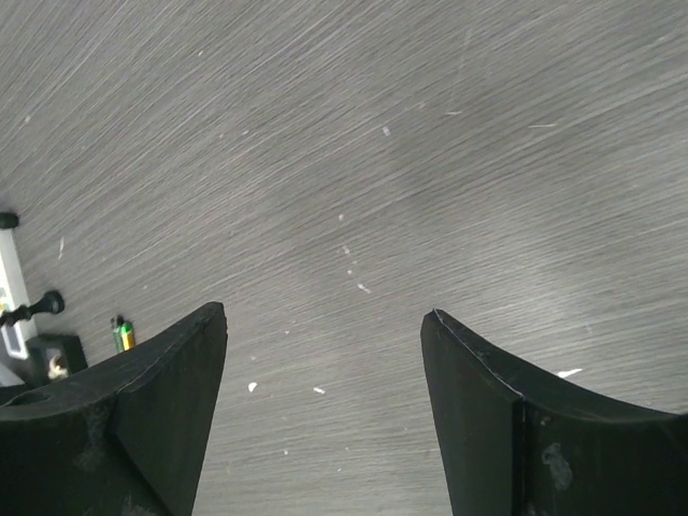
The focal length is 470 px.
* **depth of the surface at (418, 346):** 0.31 m
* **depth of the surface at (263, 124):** 0.32 m
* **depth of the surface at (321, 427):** 0.37 m
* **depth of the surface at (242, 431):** 0.41 m
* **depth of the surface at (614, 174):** 0.24 m
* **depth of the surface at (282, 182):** 0.32 m
